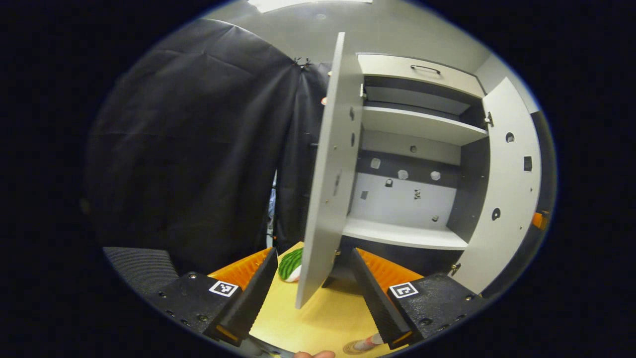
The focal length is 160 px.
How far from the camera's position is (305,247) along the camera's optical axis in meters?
0.23

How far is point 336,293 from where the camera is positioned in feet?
1.48

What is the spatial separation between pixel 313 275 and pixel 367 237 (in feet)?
0.75

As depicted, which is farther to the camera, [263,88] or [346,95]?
[263,88]

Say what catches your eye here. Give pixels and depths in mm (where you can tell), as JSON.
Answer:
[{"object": "table", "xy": [323, 318]}, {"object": "round coaster", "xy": [352, 348]}, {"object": "cabinet", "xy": [407, 233], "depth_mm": 462}]

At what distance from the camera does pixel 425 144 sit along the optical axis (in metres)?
0.59

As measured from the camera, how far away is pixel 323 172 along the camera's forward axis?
0.21m

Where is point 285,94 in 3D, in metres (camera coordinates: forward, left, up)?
(0.741, 0.180, 0.542)

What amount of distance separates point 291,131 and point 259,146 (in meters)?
0.22

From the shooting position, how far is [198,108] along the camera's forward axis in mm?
353

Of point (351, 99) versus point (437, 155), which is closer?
point (351, 99)

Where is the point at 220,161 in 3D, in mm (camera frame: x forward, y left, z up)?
(479, 343, 77)

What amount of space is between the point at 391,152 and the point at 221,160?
0.69 metres

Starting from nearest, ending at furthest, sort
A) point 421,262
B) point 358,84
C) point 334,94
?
point 334,94
point 358,84
point 421,262

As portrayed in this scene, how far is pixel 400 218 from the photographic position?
618 mm

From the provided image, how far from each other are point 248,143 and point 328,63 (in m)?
0.83

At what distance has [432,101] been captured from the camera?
45.1 centimetres

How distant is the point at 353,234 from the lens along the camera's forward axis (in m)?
0.45
